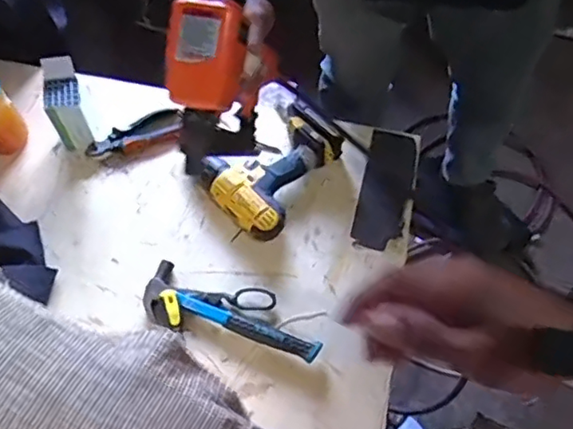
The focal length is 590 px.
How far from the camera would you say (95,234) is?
0.917m

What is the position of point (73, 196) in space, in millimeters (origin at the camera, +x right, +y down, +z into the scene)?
(-338, -29, 936)

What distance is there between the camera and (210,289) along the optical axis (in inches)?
34.73

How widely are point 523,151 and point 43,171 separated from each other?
43.61 inches

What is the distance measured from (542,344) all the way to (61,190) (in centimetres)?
80.4

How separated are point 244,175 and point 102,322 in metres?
0.301

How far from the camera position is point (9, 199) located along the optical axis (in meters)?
0.924

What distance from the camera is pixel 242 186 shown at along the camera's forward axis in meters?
0.896

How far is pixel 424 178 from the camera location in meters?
1.386

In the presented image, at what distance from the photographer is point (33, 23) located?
1015mm

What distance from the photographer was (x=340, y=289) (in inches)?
34.66

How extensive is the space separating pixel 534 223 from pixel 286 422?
875 mm

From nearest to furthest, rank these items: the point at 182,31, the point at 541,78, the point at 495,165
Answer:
1. the point at 182,31
2. the point at 495,165
3. the point at 541,78

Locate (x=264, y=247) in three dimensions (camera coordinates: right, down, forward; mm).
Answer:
(-34, 51, 903)

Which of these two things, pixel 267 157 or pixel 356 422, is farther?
pixel 267 157

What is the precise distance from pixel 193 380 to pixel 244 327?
0.459 meters

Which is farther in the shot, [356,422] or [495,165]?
[495,165]

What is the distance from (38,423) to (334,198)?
653mm

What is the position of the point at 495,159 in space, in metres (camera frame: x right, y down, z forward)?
(0.512, -0.134, 1.445)

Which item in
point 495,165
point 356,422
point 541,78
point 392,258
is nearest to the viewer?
point 356,422

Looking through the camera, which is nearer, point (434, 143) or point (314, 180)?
point (314, 180)

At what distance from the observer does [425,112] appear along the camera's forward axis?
1395 mm

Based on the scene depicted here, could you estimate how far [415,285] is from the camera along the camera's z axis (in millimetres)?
349
